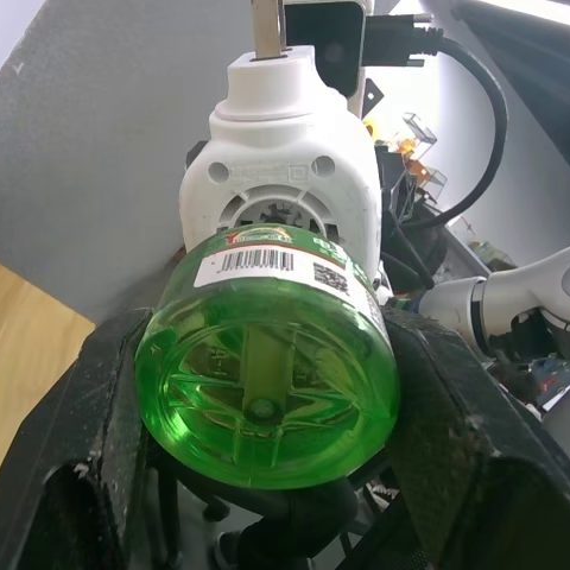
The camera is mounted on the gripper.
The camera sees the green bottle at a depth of 0.078 m.
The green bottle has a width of 0.040 m.
